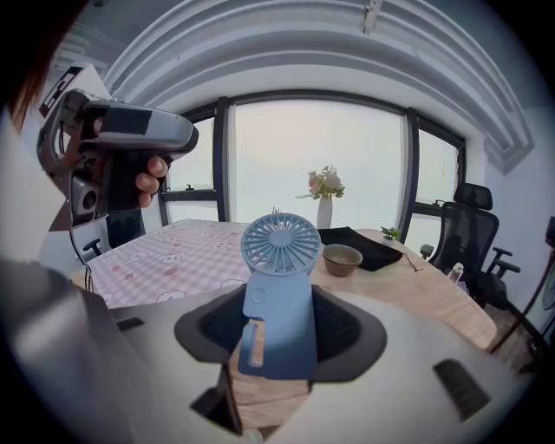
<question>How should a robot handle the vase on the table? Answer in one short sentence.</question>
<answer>Grip it gently around its body and keep it upright so it doesn't tip over.</answer>
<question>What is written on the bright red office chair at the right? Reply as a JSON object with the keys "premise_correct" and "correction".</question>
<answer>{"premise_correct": false, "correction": "The office chair at the right is black, not bright red, and no writing can be made out on it."}</answer>
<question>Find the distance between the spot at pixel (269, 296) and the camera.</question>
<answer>About 8.3 centimetres.</answer>
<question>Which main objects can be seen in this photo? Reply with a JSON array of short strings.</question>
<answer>["handheld fan", "bowl", "vase of flowers", "small green plant", "black cloth or mat", "checkered tablecloth", "table", "office chair", "windows", "handheld gripper device"]</answer>
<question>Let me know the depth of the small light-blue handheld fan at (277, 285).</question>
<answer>Somewhere near 8.9 centimetres.</answer>
